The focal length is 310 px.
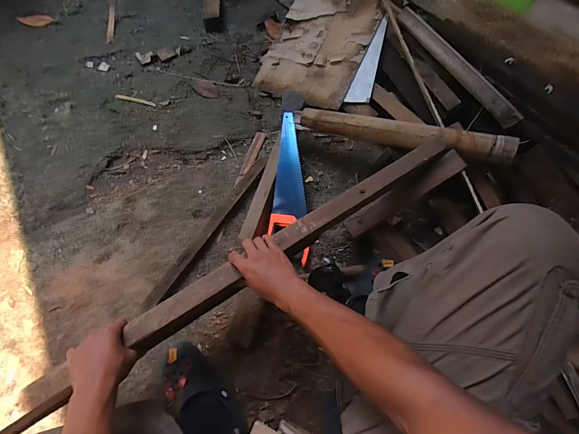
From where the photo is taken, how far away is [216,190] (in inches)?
36.06

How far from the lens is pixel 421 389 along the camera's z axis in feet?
0.918

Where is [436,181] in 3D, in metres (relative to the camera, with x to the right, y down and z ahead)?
(0.354, -0.085, 0.742)

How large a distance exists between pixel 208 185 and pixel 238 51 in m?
0.572

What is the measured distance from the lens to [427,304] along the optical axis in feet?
1.268

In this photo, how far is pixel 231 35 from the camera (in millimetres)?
1185

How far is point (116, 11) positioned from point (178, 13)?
256 millimetres

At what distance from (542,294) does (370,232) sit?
569 millimetres

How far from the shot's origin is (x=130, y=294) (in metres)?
0.789

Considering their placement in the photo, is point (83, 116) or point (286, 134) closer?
point (286, 134)

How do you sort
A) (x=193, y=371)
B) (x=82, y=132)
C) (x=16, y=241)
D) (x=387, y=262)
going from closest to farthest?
(x=193, y=371)
(x=387, y=262)
(x=16, y=241)
(x=82, y=132)

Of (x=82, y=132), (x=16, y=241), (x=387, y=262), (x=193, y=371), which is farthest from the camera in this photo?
(x=82, y=132)

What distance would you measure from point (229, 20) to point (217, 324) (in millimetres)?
1138

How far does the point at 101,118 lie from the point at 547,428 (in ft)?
4.728

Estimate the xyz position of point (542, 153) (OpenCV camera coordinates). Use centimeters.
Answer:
(63.0, -15.9, 76.8)

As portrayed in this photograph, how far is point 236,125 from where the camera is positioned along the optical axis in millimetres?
1029

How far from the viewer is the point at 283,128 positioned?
89.5cm

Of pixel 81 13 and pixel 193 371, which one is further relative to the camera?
pixel 81 13

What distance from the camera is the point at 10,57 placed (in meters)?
1.120

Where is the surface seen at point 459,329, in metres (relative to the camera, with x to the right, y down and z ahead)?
(0.193, 0.128, 0.350)

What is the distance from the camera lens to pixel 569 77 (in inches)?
29.16

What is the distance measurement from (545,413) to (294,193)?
73.3 cm

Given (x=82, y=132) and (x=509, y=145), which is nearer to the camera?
(x=509, y=145)
